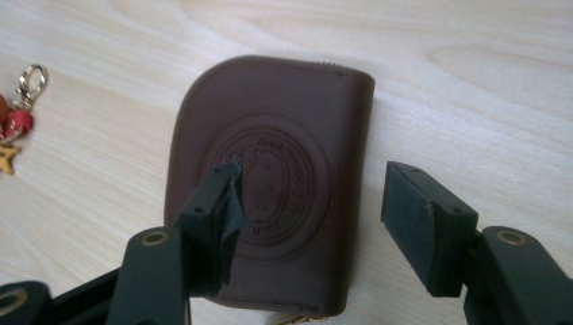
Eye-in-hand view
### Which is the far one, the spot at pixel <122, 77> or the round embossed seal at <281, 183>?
The spot at pixel <122, 77>

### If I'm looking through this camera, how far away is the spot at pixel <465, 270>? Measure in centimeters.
7.0 centimeters

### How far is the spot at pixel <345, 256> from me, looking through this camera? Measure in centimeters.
12.1 centimeters

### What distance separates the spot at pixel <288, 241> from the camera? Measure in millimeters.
121 millimeters

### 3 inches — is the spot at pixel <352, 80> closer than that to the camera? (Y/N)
N

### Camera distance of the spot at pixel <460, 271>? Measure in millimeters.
71 millimeters

